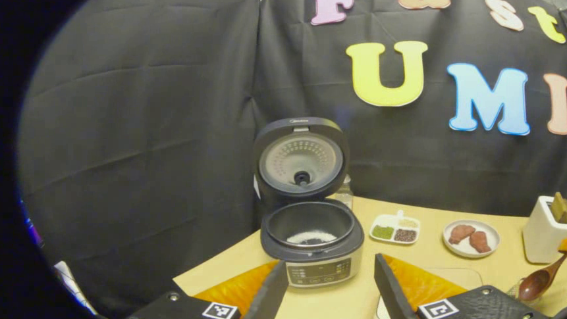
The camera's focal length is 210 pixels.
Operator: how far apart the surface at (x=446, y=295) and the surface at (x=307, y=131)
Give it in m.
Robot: 0.425m.
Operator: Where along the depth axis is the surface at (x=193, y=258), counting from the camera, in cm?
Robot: 91.2cm.
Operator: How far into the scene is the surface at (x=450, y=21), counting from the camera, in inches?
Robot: 18.9in.
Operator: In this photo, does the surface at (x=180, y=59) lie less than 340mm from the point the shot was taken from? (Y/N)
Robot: N.
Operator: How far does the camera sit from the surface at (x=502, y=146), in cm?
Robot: 48.1cm.
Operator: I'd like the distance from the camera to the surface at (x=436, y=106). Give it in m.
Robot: 0.636m.
